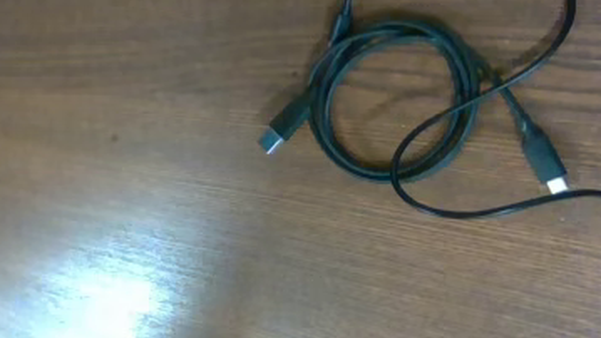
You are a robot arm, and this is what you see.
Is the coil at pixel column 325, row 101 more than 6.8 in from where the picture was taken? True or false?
True.
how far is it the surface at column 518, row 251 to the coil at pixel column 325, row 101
5.2 in.
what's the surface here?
A brown wood-grain surface, probably a tabletop.
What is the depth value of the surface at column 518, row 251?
11.8 in.
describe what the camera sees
Dark cabling lies near the top right, part of it wound into a loop, with a thinner strand crossing over it and running off the right edge. Two plugs with shiny metal tips are visible, one on each side of the loop. The rest of the view is mostly empty, with a bright glare patch at the bottom left.
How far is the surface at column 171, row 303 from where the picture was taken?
15.8 in.
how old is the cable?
Can't tell its age from a photo.
